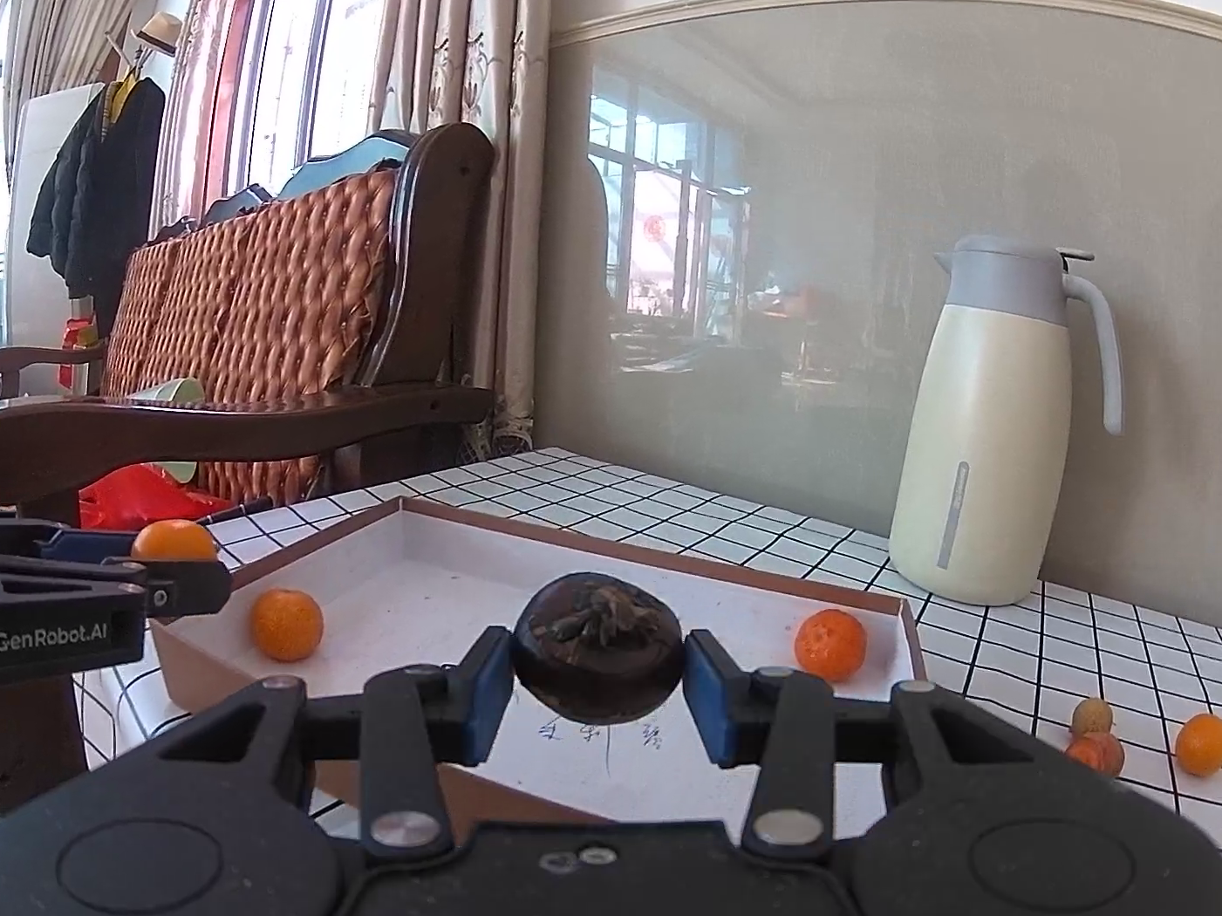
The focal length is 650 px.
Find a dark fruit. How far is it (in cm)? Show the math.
Pixel: (597, 646)
Edges: (522, 612), (674, 688)
Size in the image = √((674 - 522)² + (688 - 612)²) = 170 px
Physical size ≈ 3.8 cm
Depth = focal length × physical size / size in the image = 650 × 3.8 / 170 = 14.5 cm
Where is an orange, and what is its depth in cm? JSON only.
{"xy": [830, 643], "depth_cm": 31.6}
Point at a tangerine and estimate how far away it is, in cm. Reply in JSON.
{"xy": [171, 541], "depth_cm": 18.9}
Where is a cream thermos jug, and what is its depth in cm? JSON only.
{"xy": [990, 427], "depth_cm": 39.6}
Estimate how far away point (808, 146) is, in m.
0.57
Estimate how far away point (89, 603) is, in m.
0.11
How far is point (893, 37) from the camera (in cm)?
47.8
